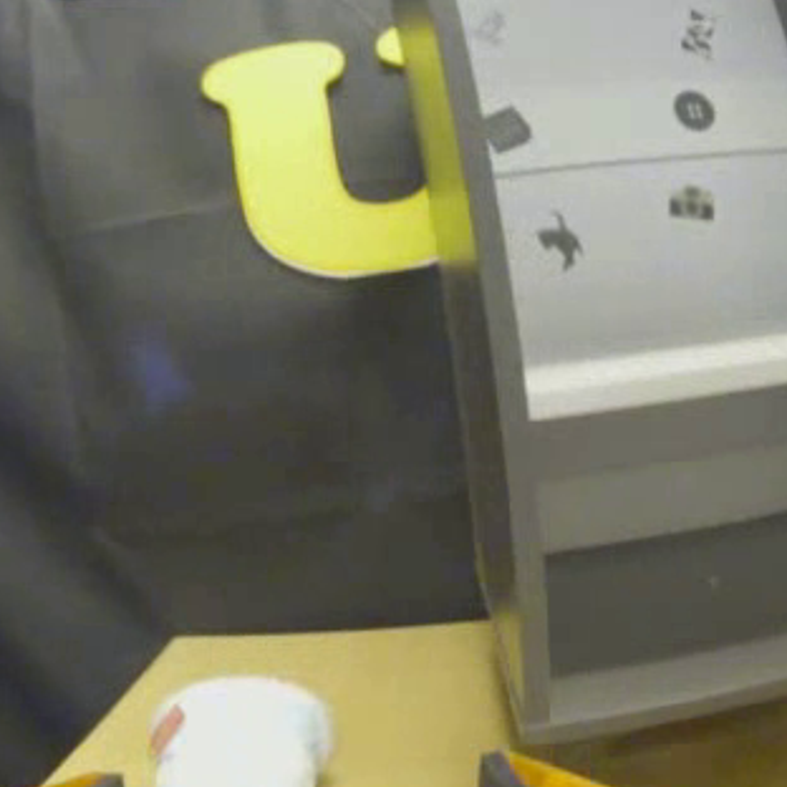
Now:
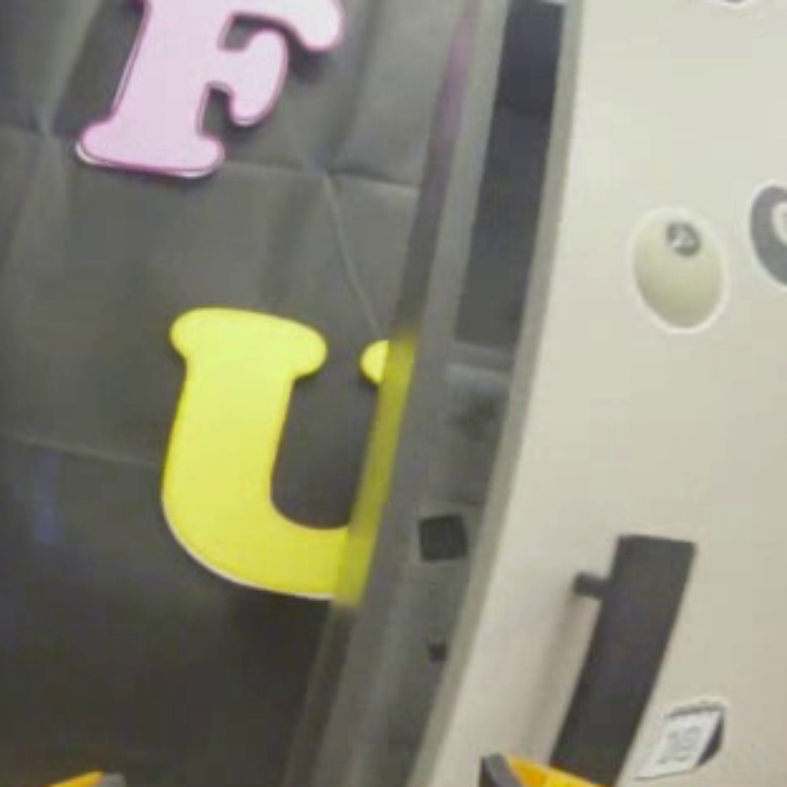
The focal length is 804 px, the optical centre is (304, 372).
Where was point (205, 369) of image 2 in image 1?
[244, 107]
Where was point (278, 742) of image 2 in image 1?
[448, 436]
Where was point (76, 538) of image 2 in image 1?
[184, 296]
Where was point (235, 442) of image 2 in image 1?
[295, 156]
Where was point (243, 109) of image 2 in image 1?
out of view
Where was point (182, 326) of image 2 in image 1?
[211, 79]
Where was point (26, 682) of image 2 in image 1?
[188, 456]
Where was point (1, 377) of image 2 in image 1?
[65, 185]
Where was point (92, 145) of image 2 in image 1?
out of view
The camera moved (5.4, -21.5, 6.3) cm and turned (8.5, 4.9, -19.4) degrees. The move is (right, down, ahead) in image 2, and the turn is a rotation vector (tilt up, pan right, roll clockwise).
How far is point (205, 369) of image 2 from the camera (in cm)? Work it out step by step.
Match in image 1: (244, 107)
Lens distortion: too large to triangulate
Depth ≈ 83.8 cm
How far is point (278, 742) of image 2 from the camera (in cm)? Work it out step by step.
Match in image 1: (448, 436)
Lens distortion: too large to triangulate
Depth ≈ 77.2 cm
